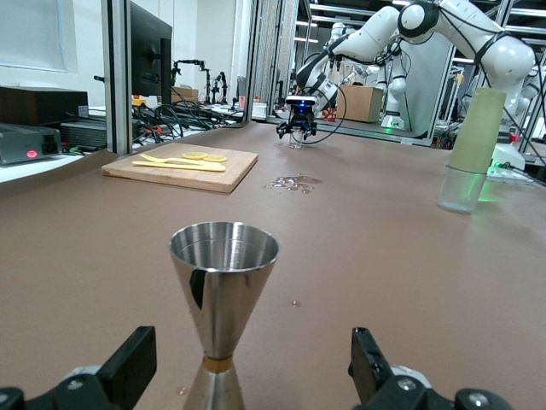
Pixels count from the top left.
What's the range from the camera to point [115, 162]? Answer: 63 cm.
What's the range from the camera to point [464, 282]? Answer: 38 cm.
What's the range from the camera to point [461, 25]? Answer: 97 cm.
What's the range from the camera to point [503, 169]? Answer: 104 cm.
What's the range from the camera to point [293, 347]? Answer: 25 cm.
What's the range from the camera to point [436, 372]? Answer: 24 cm.
